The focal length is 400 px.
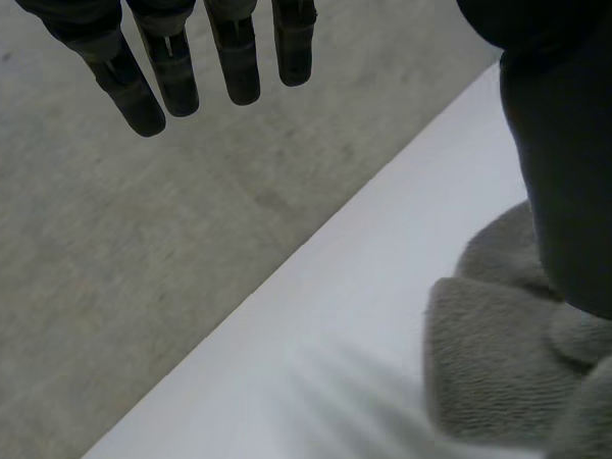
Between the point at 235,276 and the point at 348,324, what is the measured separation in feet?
0.890

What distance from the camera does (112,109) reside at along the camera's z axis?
1.940 ft

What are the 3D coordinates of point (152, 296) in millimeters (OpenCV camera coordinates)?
(-242, 105, 627)

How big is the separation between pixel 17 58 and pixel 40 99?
57 mm

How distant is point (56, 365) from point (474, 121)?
78.6cm

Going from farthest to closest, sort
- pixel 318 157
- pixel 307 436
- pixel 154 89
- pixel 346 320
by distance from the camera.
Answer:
pixel 318 157 → pixel 154 89 → pixel 346 320 → pixel 307 436

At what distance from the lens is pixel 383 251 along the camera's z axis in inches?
21.78

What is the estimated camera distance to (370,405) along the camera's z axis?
0.364 metres

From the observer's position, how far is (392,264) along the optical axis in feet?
1.702

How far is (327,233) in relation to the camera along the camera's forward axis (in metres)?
0.699

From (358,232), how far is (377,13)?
1.467 feet

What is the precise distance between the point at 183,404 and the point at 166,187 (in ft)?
1.055

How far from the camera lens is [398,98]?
803mm

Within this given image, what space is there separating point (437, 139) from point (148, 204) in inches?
20.57

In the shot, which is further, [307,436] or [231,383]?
[231,383]

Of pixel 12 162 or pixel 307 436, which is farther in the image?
pixel 12 162

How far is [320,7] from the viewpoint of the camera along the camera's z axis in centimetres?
72.2

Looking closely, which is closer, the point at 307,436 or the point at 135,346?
the point at 307,436

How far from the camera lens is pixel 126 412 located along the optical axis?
2.019ft

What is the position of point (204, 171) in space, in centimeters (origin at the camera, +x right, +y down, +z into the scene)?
(-16.5, -9.4, 65.2)

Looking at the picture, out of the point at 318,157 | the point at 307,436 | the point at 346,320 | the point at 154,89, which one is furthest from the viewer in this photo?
the point at 318,157

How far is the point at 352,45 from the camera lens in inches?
29.64

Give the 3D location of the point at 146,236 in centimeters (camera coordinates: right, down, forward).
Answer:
(-24.8, 1.0, 62.0)
